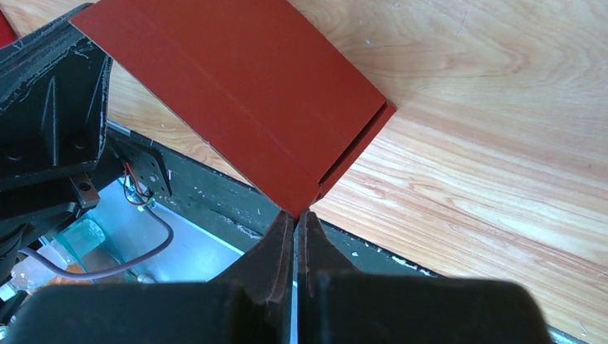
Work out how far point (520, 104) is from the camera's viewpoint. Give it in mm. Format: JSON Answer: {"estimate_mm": 164}
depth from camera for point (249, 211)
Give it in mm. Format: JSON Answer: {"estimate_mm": 363}
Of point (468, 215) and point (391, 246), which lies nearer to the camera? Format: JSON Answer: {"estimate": "point (468, 215)"}
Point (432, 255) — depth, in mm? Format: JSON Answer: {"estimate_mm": 256}
